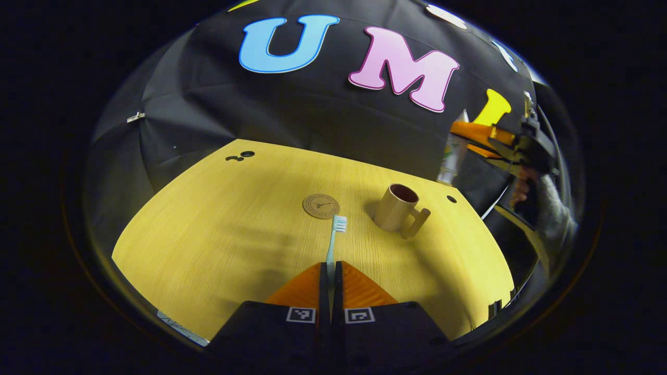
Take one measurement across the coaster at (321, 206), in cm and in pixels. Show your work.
Physical size ≈ 9.4 cm
Edges: (302, 204), (339, 207)
Size in pixels = sqrt((339 - 302)^2 + (207 - 204)^2) = 37 px
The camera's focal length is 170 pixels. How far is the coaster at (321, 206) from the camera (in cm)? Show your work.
Depth = focal length * physical size / size in pixels = 170 * 9.4 / 37 = 43.2 cm
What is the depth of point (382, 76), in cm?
39.5
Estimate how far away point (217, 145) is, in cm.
58.6
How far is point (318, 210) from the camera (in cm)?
39.7
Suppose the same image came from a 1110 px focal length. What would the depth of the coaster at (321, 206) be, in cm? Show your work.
Depth = focal length * physical size / size in pixels = 1110 * 9.4 / 37 = 282.0 cm
